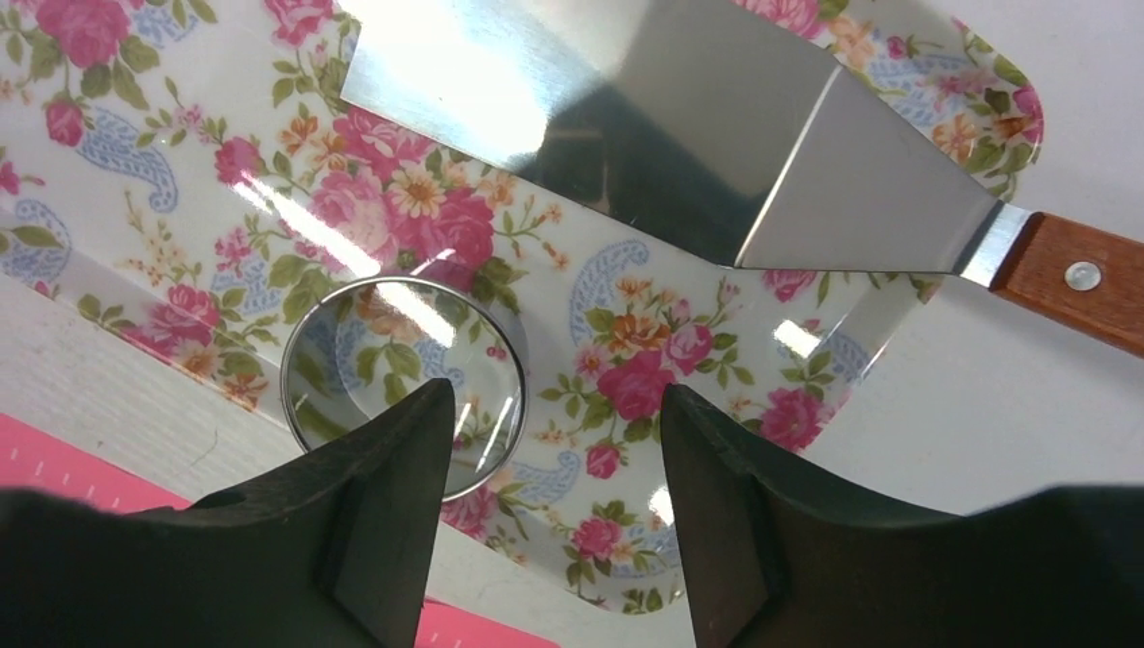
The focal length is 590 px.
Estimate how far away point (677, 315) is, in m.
0.20
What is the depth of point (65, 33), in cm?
17.2
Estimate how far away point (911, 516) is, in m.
0.06
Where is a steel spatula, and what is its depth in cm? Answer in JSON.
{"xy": [648, 123], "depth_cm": 17.9}
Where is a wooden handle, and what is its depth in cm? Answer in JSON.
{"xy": [1079, 277], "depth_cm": 13.9}
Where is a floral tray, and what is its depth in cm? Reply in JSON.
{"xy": [149, 149], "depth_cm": 18.1}
